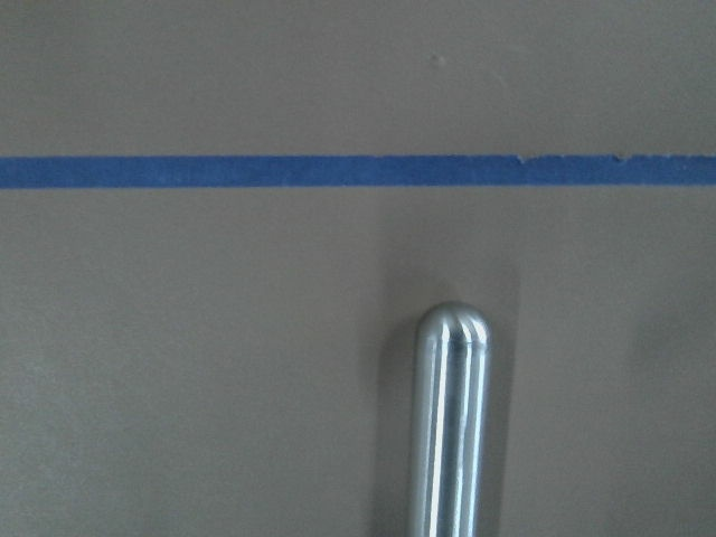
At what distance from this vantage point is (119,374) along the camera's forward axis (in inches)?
7.13

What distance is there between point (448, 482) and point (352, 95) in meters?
0.131

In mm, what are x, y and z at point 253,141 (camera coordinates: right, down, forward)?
(-33, -41, 162)

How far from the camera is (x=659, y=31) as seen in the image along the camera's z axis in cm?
15.8

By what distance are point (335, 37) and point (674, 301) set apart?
144 millimetres

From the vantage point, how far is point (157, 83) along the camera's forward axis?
15.7 cm

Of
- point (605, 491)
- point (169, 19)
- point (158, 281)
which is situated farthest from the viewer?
point (605, 491)

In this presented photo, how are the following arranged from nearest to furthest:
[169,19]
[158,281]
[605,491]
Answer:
[169,19]
[158,281]
[605,491]

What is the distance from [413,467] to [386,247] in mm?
78

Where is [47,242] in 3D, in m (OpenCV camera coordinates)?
(-0.101, -0.010, 0.168)

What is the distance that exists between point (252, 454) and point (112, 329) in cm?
6.7

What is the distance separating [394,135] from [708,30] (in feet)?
0.333

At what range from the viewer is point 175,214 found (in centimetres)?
16.7

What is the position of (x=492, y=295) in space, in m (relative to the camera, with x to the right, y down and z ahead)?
(0.046, 0.008, 0.178)

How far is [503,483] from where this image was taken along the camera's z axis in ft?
0.650

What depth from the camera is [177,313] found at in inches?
6.93

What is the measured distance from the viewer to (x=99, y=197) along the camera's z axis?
0.542 ft

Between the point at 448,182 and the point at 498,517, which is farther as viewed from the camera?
the point at 498,517

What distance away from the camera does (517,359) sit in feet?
0.606

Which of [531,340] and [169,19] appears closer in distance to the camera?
[169,19]

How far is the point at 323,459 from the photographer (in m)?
0.192

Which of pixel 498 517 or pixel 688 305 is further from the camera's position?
pixel 498 517

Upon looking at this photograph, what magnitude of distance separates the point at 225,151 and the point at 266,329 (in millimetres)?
60
